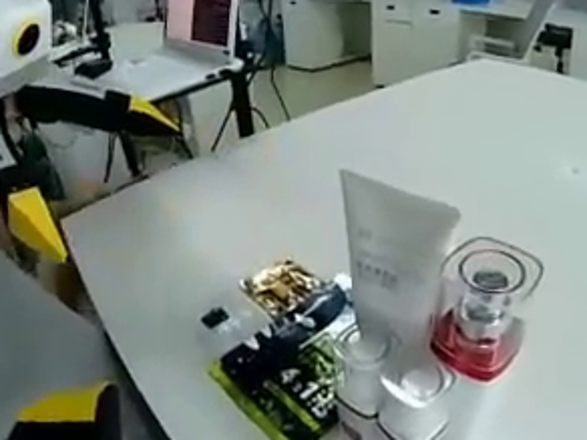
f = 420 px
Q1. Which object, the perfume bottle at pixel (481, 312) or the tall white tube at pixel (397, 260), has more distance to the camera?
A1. the tall white tube

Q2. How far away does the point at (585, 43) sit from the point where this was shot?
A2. 170.5 cm

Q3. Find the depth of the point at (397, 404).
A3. 16.9 cm

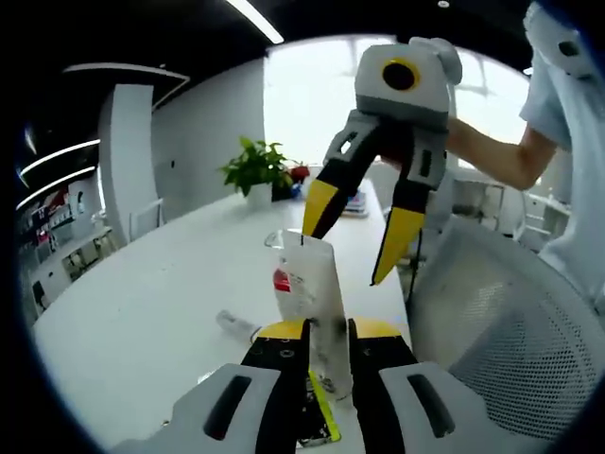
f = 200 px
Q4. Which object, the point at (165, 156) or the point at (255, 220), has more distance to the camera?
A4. the point at (165, 156)

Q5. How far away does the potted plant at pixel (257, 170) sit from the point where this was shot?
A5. 88.6 cm

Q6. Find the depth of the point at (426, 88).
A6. 9.9 cm

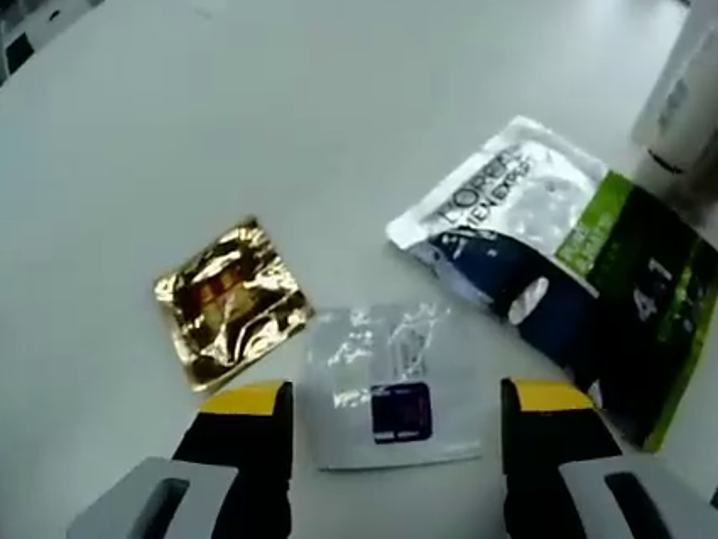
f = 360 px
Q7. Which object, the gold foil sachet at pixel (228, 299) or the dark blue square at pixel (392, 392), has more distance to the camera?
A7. the gold foil sachet

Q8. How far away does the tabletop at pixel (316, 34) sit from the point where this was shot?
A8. 24.3 cm

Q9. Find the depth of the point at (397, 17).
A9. 24.6 cm

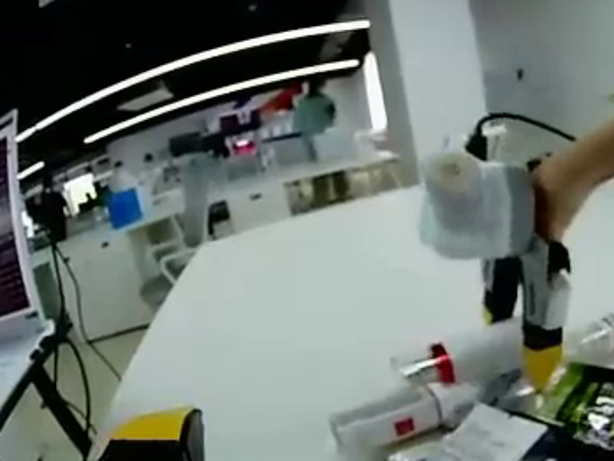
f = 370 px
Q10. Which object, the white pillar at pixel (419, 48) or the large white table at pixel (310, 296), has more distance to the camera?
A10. the white pillar

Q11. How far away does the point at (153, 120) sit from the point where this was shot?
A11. 528.8 cm

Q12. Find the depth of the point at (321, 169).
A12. 260.9 cm

